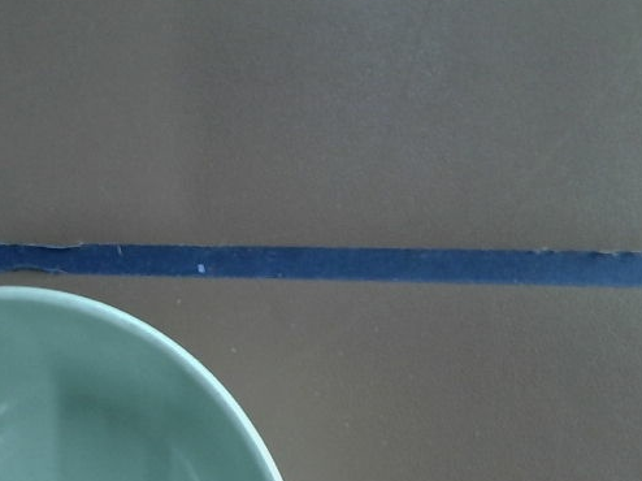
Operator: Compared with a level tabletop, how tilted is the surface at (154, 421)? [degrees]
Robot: 25 degrees.
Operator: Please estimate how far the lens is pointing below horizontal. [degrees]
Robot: 78 degrees.
